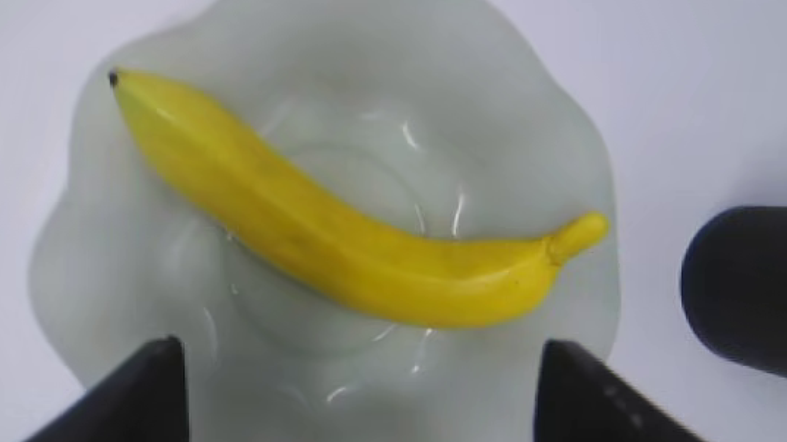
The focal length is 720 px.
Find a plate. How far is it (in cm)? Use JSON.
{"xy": [491, 94], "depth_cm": 28.9}
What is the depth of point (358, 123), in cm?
31.7
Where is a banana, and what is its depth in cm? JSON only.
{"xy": [331, 233], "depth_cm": 28.4}
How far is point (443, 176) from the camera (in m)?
0.324
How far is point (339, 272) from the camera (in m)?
0.285
